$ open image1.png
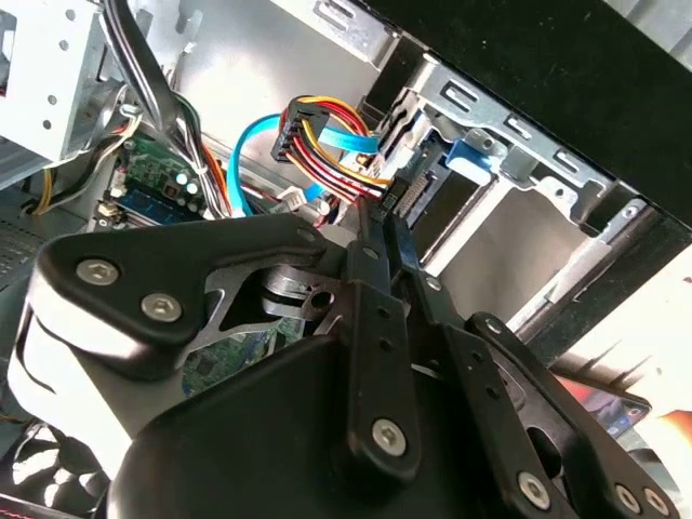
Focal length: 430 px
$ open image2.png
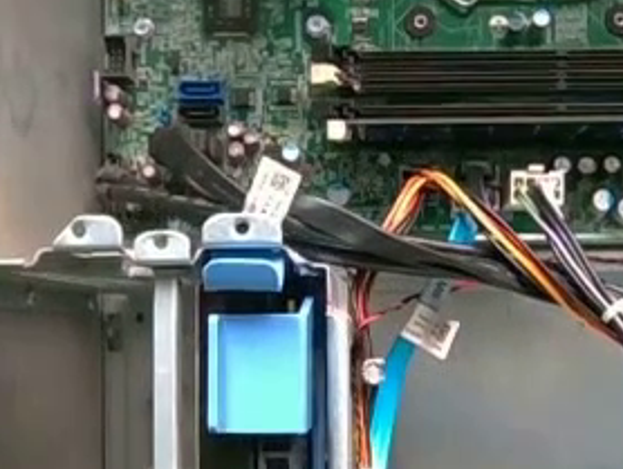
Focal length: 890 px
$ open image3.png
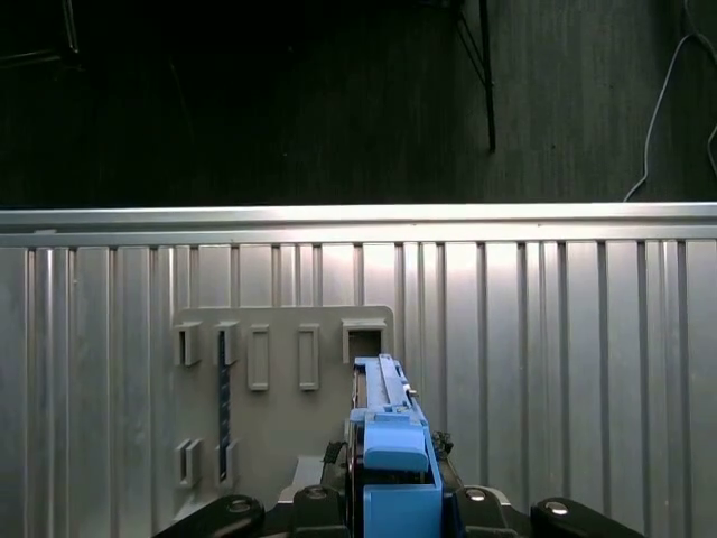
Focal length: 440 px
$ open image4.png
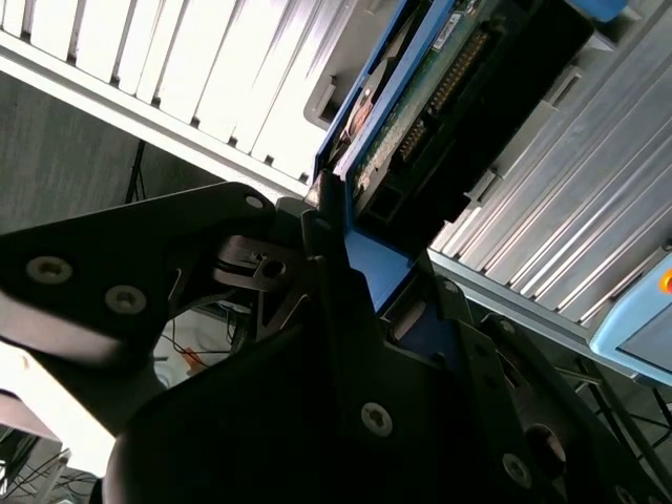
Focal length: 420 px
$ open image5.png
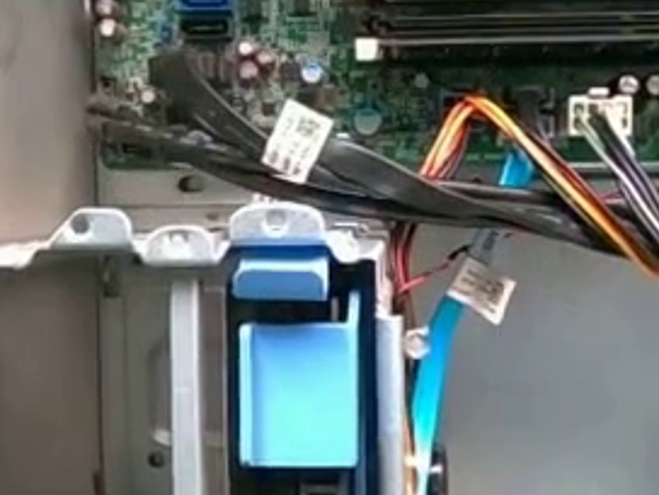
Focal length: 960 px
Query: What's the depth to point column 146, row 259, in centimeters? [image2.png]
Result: 19.6 cm
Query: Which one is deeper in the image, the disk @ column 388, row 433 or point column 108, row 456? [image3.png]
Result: Point column 108, row 456
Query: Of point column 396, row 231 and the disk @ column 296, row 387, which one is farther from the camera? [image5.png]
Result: Point column 396, row 231
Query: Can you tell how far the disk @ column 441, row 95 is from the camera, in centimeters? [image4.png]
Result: 10.8 cm
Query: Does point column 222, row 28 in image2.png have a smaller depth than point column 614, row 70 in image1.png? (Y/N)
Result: N
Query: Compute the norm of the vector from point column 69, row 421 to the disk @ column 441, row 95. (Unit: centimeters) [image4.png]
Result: 10.6 cm
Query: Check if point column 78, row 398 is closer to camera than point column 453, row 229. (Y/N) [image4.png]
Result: Y
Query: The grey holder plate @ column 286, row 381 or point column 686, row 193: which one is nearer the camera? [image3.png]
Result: The grey holder plate @ column 286, row 381
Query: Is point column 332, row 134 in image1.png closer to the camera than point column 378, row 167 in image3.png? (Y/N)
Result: Y
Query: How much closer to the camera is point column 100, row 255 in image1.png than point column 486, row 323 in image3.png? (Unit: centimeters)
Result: 35.1 cm
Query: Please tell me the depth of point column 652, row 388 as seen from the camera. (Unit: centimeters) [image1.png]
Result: 43.1 cm
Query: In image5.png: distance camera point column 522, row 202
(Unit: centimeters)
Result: 26.3 cm
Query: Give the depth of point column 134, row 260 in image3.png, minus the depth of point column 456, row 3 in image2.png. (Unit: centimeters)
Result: 8.5 cm
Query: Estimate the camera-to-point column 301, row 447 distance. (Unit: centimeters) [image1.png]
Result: 6.4 cm
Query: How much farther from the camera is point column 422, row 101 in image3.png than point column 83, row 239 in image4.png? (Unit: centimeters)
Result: 112.8 cm
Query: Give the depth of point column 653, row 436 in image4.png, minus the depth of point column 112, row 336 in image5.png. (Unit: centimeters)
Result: 139.2 cm
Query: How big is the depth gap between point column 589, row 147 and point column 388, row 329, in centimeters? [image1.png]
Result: 5.0 cm
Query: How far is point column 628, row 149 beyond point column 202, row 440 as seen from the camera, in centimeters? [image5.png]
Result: 8.5 cm
